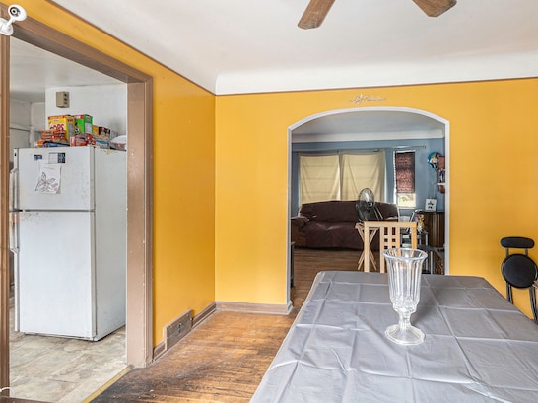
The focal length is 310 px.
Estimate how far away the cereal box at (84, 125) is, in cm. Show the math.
Opposite edges: (83, 114), (83, 133)
Real size ≈ 16.5 cm
Size in the image = 133 - 114 = 19 px
Distance = focal length * real size / size in the image = 310 * 16.5 / 19 = 269.2 cm
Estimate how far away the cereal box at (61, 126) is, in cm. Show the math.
Opposite edges: (47, 127), (75, 127)
Real size ≈ 22.9 cm
Size in the image = 75 - 47 = 28 px
Distance = focal length * real size / size in the image = 310 * 22.9 / 28 = 253.5 cm
